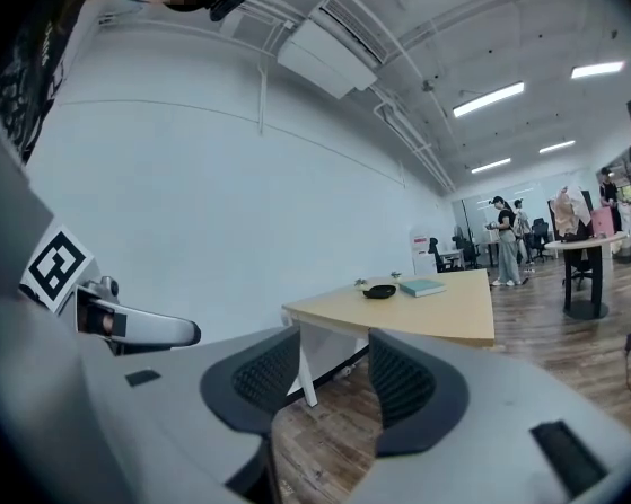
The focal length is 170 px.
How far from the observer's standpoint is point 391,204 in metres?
2.318

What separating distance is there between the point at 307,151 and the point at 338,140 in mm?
610

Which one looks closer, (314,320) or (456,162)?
(314,320)

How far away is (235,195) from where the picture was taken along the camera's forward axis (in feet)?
3.381

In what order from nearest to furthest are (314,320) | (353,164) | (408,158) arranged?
(314,320), (353,164), (408,158)

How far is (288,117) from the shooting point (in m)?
1.373

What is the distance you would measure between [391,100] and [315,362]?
3047 millimetres

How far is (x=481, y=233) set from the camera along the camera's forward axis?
11.432 ft

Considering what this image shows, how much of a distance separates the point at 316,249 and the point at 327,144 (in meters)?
1.195

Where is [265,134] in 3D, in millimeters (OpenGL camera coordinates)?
(-429, 958, -1211)

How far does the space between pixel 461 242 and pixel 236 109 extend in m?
5.699

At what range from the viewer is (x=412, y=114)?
2.517 metres

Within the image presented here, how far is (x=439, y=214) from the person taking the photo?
14.383 ft

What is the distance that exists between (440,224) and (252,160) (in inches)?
206.27

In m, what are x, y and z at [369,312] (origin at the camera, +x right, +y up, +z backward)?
(0.221, -0.256, -0.663)

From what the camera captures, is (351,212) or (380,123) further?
(380,123)

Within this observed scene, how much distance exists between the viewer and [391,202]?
7.652 ft

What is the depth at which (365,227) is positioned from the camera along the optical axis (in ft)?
5.946

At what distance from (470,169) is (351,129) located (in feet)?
14.916

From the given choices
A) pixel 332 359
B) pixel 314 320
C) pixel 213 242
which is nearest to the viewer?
pixel 314 320

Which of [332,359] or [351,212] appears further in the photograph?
[351,212]

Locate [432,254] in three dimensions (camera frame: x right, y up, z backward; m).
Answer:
(1.919, -0.055, -2.411)

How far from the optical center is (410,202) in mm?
2858
